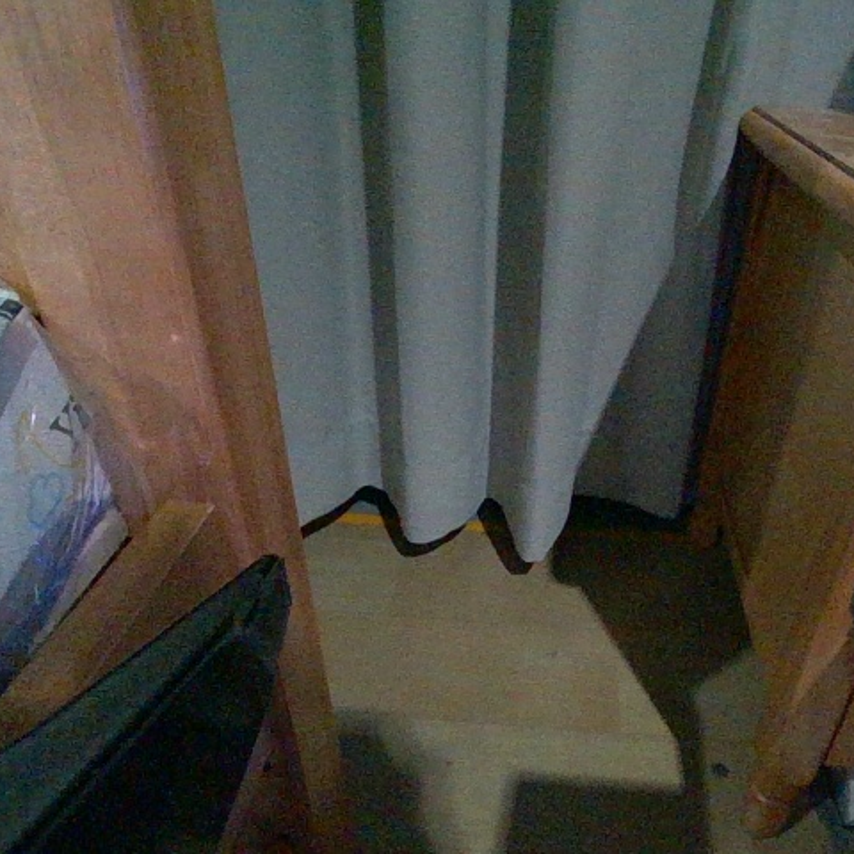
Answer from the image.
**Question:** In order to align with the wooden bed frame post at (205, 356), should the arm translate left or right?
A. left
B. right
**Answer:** A

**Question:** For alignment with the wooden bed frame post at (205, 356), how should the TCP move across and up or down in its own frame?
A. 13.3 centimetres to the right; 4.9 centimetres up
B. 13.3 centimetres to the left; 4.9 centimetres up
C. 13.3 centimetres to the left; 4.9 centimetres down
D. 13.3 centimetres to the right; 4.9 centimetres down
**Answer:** C

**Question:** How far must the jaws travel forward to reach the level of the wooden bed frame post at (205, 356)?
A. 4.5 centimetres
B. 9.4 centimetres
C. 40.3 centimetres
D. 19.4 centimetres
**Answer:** D

